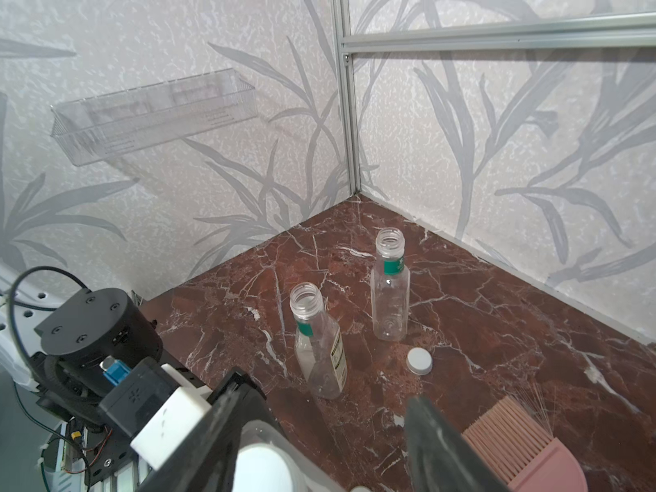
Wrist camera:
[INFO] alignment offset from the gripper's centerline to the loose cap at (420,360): 0.160 m right, then 0.270 m down
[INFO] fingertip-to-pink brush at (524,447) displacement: 0.258 m right, then 0.282 m down, then 0.150 m forward
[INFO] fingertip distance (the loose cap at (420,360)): 0.414 m
